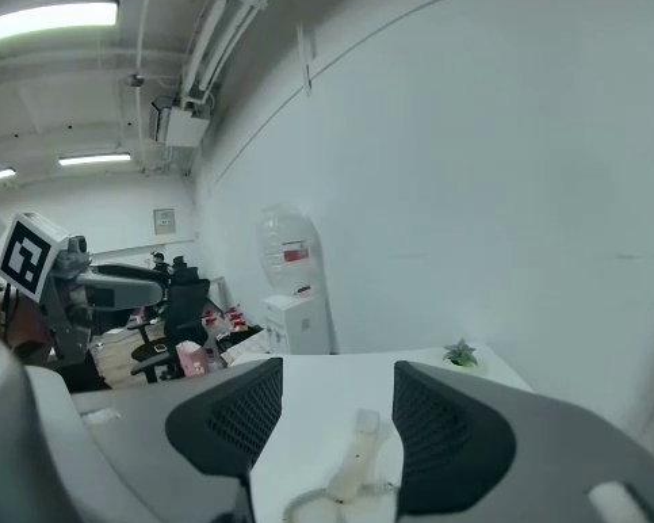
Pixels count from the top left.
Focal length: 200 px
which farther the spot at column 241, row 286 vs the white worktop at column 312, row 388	The spot at column 241, row 286
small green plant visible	True
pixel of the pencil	Not in frame
